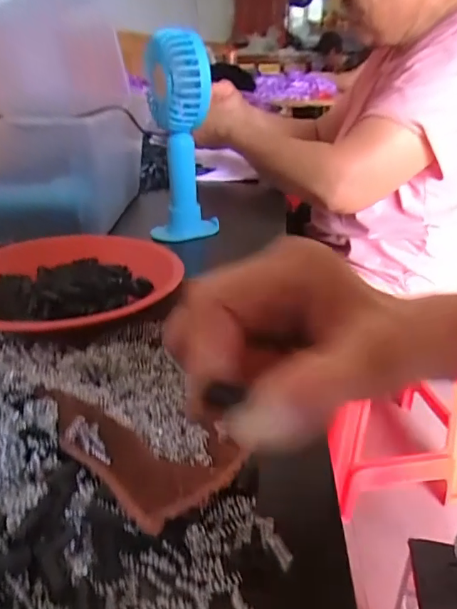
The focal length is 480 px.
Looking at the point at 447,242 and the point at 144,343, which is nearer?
the point at 144,343

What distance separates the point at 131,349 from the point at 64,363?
0.154 feet

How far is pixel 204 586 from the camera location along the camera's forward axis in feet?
0.658

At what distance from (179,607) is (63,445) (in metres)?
0.109

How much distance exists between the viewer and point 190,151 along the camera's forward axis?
1.870 ft

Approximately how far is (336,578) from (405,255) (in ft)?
2.191

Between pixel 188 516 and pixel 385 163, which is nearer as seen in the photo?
pixel 188 516

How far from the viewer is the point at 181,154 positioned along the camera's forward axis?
0.567m

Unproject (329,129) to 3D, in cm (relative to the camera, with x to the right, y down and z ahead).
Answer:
(24.6, -42.4, 116.4)

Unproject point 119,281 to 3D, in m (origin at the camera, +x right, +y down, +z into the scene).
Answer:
(-0.102, -0.022, 0.447)

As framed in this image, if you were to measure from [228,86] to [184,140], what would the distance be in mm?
538

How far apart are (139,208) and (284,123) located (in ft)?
1.508

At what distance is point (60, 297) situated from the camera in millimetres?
376

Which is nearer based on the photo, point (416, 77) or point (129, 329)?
point (129, 329)

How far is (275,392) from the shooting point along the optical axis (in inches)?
6.20

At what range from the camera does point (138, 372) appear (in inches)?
12.75

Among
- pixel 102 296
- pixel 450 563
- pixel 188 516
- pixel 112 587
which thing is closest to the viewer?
pixel 112 587

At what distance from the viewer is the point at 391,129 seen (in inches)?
27.06

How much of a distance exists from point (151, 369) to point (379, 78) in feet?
2.534

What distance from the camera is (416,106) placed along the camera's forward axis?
27.31 inches

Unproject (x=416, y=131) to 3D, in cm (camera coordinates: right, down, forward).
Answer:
(27.2, -25.1, 69.5)

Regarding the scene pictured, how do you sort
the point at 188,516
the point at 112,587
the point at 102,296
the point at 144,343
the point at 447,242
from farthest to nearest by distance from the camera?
1. the point at 447,242
2. the point at 102,296
3. the point at 144,343
4. the point at 188,516
5. the point at 112,587

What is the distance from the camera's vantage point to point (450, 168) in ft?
2.428
